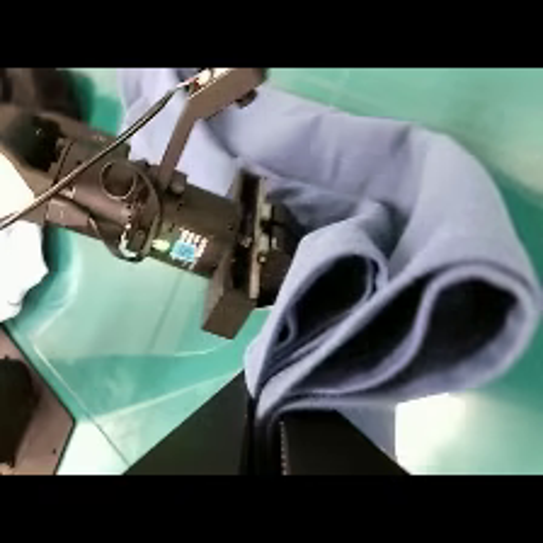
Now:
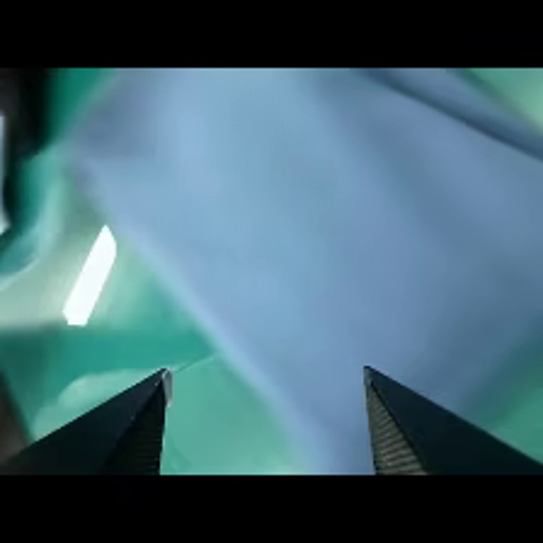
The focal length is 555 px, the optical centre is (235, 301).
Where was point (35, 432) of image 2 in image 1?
[71, 408]
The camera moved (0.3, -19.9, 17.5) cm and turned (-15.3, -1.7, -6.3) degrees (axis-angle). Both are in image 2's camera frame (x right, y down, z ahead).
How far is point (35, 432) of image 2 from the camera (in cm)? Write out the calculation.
In image 1: (71, 408)
Lens distortion: small
Corrected for the turn = (71, 408) rotated by (15.3, 1.7, 6.3) degrees = (88, 241)
Disparity in y = 241 - 432 = -191 px
Pixels from centre = 241 - 301 = -60 px
Depth = (focal length * move down - pixels from centre * move ahead) / disparity = (555 * (-19.9) - (-60) * 17.5) / (-191) = (-11044.5 - (-1050)) / (-191) = -9994.5 / (-191) = 52.3 cm
